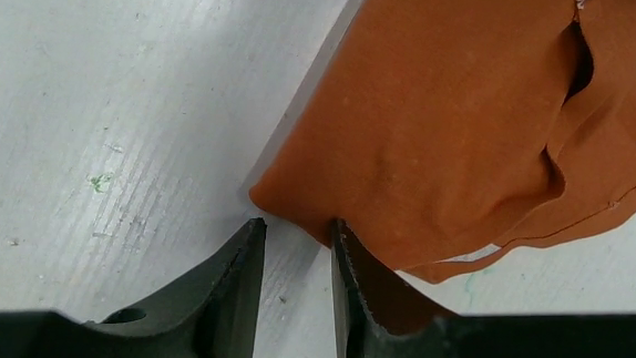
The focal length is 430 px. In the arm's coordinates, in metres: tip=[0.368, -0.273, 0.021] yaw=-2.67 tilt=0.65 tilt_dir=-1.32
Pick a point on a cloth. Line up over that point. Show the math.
Cloth: pixel (486, 115)
Where the gripper would land: (299, 224)
Offset right in the image ~ 0.064 m
Offset up in the image ~ 0.037 m
Image right, in the arm's axes = (cos(yaw), sin(yaw)) = (cos(-2.67), sin(-2.67)) = (-0.891, -0.454)
Image up, in the arm's axes = (-sin(yaw), cos(yaw)) = (0.454, -0.891)
Move = offset right * image right + offset up * image up = 0.064 * (-0.891, -0.454) + 0.037 * (0.454, -0.891) = (-0.040, -0.062) m
Target = tip + move = (0.368, -0.273) + (-0.040, -0.062) = (0.328, -0.335) m
Distance to move = sqrt((-0.040)**2 + (-0.062)**2) = 0.074 m
Lined up to begin with (within 0.02 m)? 0.074 >= 0.02, so no
